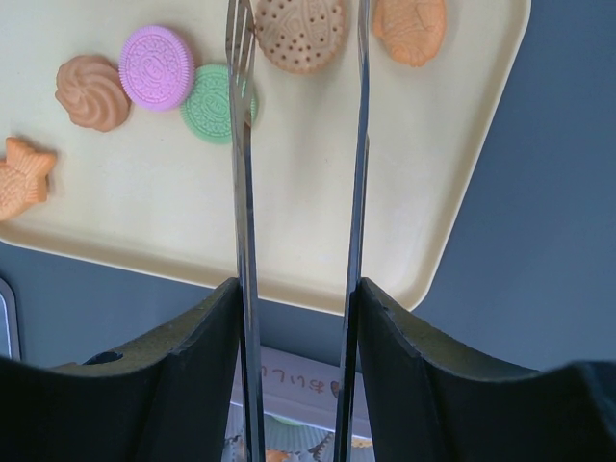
Suppose the orange fish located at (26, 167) and the pink disc swapped positions. From the camera's view, which side of the orange fish would the pink disc sit on, left or right?
Left
If the picture were rotated 90 degrees to the left, would the irregular orange cookie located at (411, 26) sit above or below the orange fish?
Above
To bring the brown swirl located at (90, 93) to the middle of the view, should the viewport pan left or right?
Left
If the photo is rotated 180 degrees, on which side of the pink disc does the irregular orange cookie appear, left or right?
Left
A curtain is raised over the photo from its bottom edge. Which of the orange fish or the irregular orange cookie gets covered first?
The orange fish
With x increasing rightward, is the step dx from the image centre to the brown swirl positive?
No
